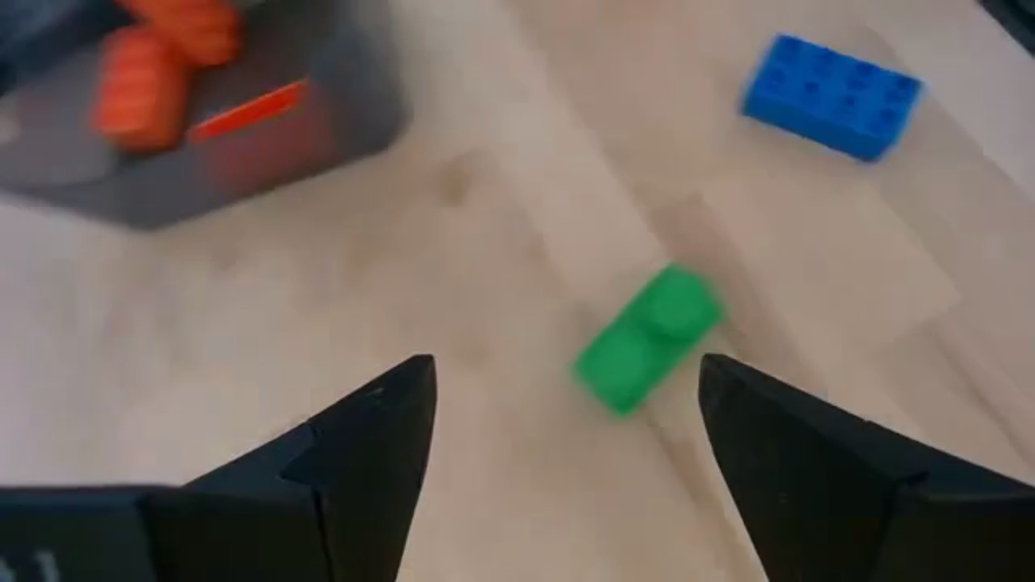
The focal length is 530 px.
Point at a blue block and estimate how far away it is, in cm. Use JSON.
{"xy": [825, 94], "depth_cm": 22.0}
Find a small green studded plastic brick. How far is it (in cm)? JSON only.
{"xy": [673, 312], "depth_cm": 19.6}
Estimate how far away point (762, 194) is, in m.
0.236
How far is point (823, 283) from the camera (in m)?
0.222
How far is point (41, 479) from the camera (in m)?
0.264
